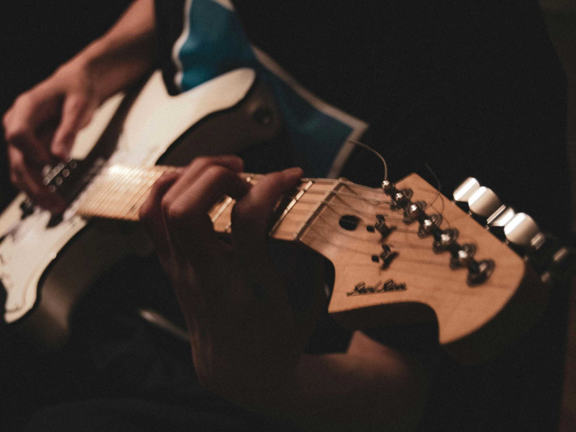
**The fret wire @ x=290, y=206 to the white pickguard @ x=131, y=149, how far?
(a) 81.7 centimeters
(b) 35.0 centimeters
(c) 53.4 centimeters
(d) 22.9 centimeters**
(d) 22.9 centimeters

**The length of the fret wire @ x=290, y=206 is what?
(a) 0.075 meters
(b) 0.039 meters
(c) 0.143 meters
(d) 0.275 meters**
(b) 0.039 meters

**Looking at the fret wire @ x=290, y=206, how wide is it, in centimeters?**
0.3 centimeters

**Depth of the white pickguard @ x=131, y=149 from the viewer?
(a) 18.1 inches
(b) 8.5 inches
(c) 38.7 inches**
(a) 18.1 inches

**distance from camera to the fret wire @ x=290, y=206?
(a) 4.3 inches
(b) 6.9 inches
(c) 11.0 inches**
(c) 11.0 inches

